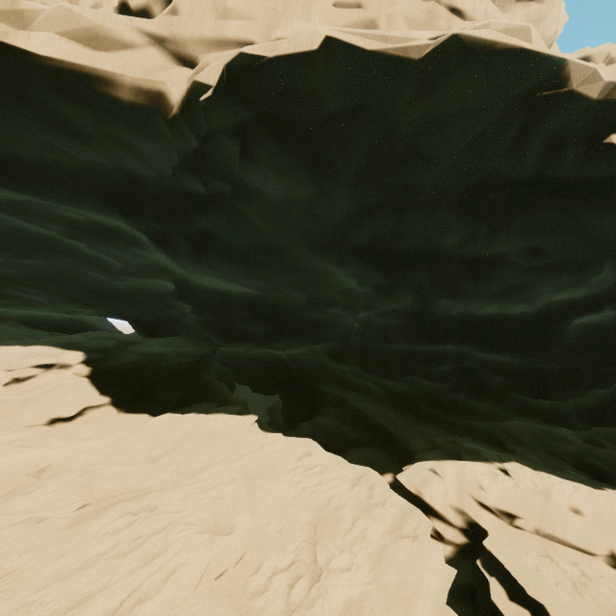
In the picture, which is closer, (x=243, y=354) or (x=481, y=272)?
(x=481, y=272)

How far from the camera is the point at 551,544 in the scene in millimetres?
6078

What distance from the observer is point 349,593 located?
2727 mm

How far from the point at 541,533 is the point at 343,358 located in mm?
7201

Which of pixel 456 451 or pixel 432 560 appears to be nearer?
pixel 432 560

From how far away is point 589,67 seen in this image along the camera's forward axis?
4.43m

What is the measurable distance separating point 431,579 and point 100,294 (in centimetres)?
1380

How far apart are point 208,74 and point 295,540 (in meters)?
6.85

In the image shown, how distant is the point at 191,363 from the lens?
392 inches

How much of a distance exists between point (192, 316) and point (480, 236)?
1062 centimetres

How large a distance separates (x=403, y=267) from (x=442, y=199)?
1.64 m

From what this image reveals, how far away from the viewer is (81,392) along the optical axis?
750 centimetres

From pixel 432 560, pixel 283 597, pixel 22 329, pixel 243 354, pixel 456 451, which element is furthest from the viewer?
pixel 22 329

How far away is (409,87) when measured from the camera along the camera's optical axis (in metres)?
4.78

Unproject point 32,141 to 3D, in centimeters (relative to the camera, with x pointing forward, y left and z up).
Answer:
(630, 564, 339)

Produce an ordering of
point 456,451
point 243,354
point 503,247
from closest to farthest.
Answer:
point 503,247 → point 456,451 → point 243,354

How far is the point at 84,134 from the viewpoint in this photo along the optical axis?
6164 millimetres

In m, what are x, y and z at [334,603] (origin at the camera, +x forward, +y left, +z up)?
(2.63, -0.23, -2.52)

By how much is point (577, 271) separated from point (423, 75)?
17.0 feet

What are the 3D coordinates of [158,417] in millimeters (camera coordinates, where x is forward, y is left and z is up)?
(7930, 3853, -2813)

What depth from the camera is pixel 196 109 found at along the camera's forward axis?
18.0ft

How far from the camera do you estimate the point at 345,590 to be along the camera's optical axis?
9.04 ft

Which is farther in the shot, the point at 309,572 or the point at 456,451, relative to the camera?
the point at 456,451
